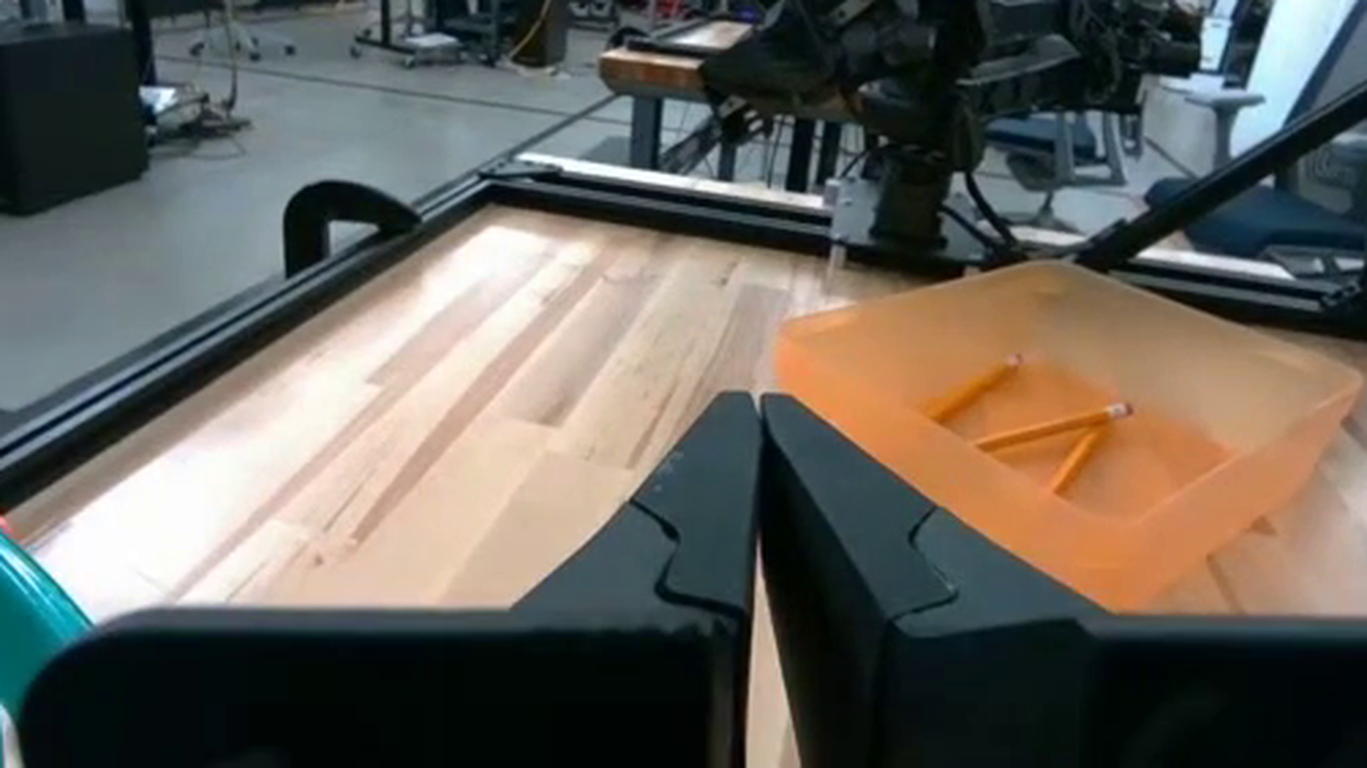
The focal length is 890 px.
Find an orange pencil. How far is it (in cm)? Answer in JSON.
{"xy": [951, 401], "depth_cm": 51.3}
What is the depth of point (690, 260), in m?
0.713
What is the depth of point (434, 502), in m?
0.393
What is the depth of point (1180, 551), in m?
0.372
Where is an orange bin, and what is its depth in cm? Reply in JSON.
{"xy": [1243, 401], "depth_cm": 49.0}
